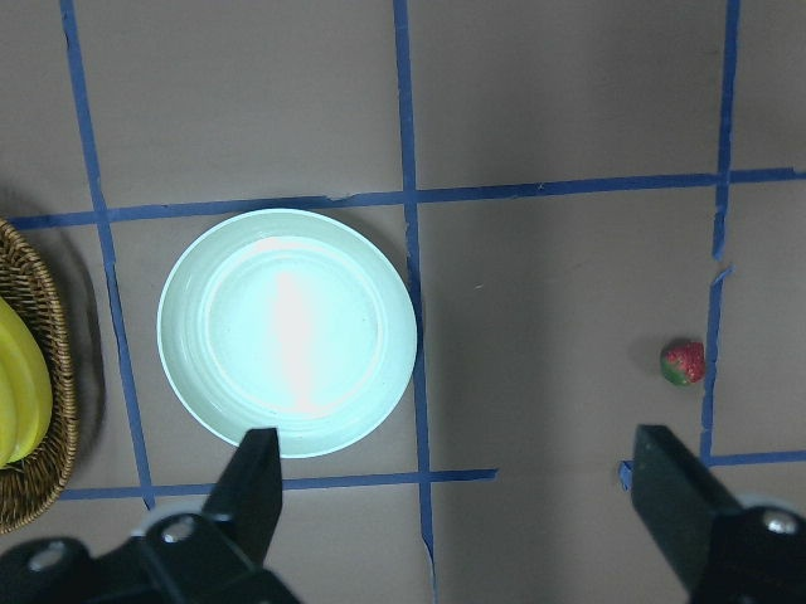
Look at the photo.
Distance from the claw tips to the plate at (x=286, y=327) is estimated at 0.328 m.
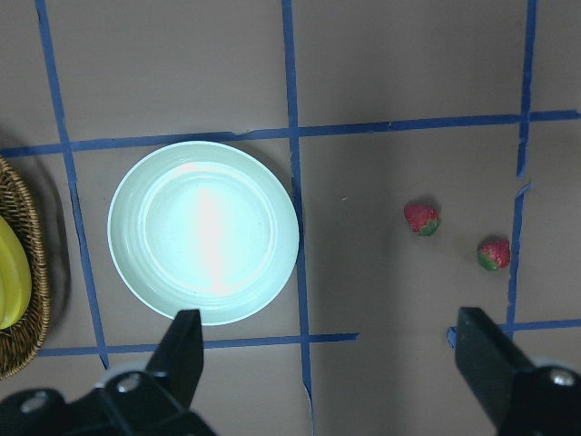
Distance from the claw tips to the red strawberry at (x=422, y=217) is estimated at 0.304 m.
